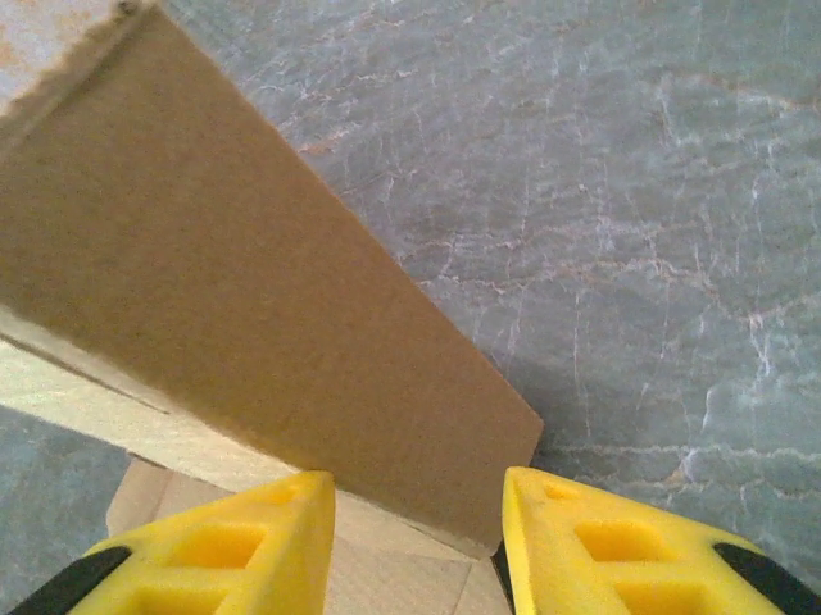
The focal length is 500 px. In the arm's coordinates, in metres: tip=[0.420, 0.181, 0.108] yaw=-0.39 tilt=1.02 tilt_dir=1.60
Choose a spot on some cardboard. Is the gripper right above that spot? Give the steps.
Cardboard: pixel (203, 317)
Going straight down, the gripper lands at: (570, 510)
Error right in the picture ≈ -0.008 m
Error up in the picture ≈ 0.022 m
Picture right, in the arm's axes = (cos(yaw), sin(yaw)) = (cos(-0.39), sin(-0.39)) = (0.925, -0.380)
Picture up, in the arm's axes = (-sin(yaw), cos(yaw)) = (0.380, 0.925)
Move = error right × picture right + error up × picture up = -0.008 × (0.925, -0.380) + 0.022 × (0.380, 0.925) = (0.001, 0.023) m
New position = tip + move = (0.420, 0.181) + (0.001, 0.023) = (0.421, 0.204) m
Length of the move = √(0.001² + 0.023²) = 0.023 m
Lined up (within 0.02 m)? 0.023 ≥ 0.02, so no
